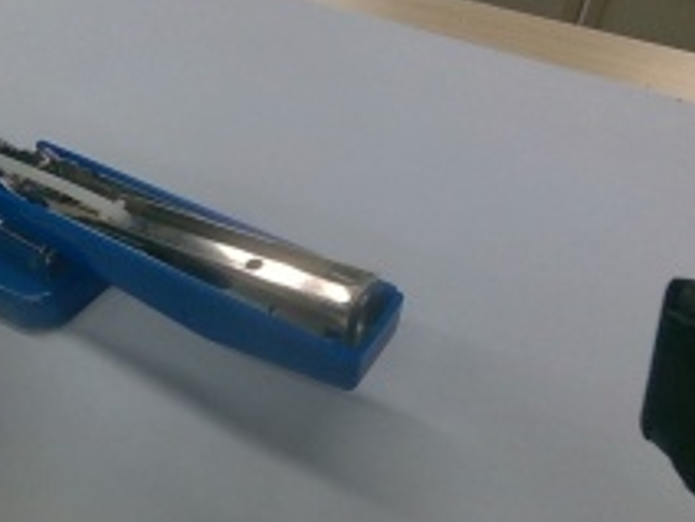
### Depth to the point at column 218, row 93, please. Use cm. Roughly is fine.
About 28 centimeters

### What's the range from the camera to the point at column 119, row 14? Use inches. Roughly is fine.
About 13 inches

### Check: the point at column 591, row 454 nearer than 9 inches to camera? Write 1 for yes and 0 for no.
1

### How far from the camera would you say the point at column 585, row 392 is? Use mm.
About 190 millimeters

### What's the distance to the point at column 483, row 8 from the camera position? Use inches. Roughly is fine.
About 17 inches

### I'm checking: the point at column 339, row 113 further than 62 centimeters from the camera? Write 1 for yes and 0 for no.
0

